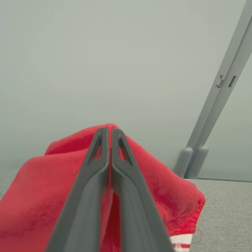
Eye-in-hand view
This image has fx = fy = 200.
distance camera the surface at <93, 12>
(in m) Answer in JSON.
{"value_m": 0.372}
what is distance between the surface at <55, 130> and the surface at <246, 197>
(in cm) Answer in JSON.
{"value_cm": 43.1}
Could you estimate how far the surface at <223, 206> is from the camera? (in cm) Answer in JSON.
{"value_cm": 30.7}
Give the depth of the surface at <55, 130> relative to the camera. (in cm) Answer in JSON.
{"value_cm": 51.5}
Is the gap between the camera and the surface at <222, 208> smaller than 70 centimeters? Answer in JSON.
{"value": true}
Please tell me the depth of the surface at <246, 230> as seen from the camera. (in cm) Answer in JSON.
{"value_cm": 27.9}
